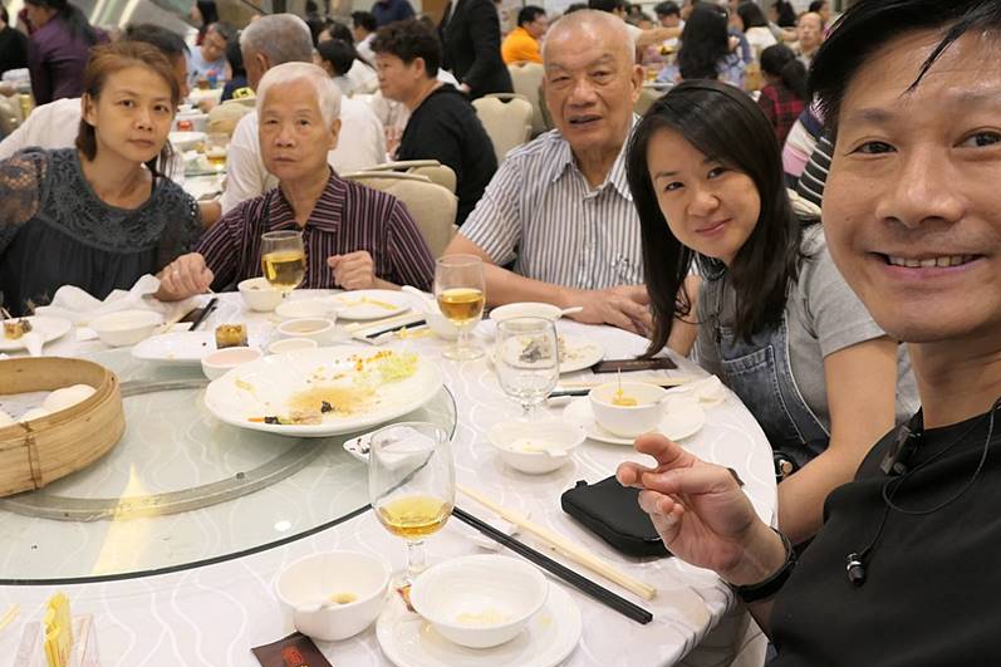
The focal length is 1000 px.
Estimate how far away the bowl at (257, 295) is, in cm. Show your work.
Edges: (239, 291), (283, 291)
Actual size ≈ 8.4 cm
Apparent size = 283 - 239 = 44 px
Depth = focal length · actual size / apparent size = 1000 · 8.4 / 44 = 190.9 cm
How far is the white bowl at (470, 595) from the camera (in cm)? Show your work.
Edges: (409, 597), (547, 597)
Actual size ≈ 11.6 cm
Apparent size = 547 - 409 = 138 px
Depth = focal length · actual size / apparent size = 1000 · 11.6 / 138 = 84.1 cm
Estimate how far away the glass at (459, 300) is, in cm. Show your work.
Edges: (459, 253), (459, 359)
Actual size ≈ 16.9 cm
Apparent size = 359 - 253 = 106 px
Depth = focal length · actual size / apparent size = 1000 · 16.9 / 106 = 159.4 cm
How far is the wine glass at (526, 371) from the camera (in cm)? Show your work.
Edges: (526, 316), (526, 413)
Actual size ≈ 12.3 cm
Apparent size = 413 - 316 = 97 px
Depth = focal length · actual size / apparent size = 1000 · 12.3 / 97 = 126.8 cm
